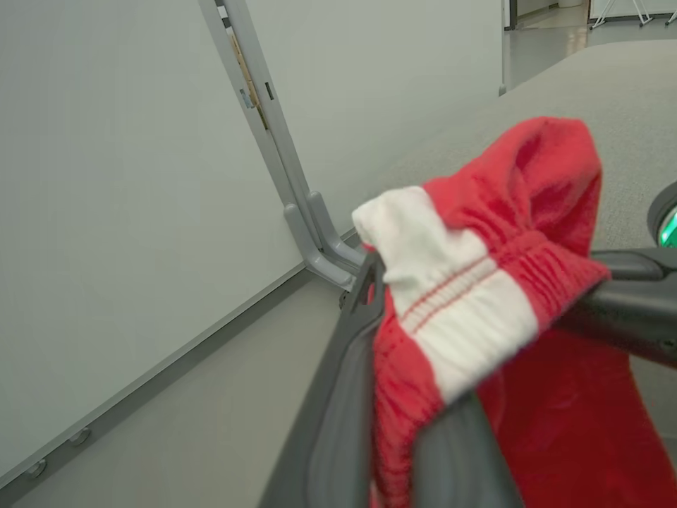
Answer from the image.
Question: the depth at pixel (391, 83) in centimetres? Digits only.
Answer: 89.3

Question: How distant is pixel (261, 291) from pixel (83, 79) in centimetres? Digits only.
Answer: 51.0

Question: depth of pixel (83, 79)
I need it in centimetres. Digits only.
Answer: 53.9

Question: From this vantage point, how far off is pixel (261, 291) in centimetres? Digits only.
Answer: 85.0

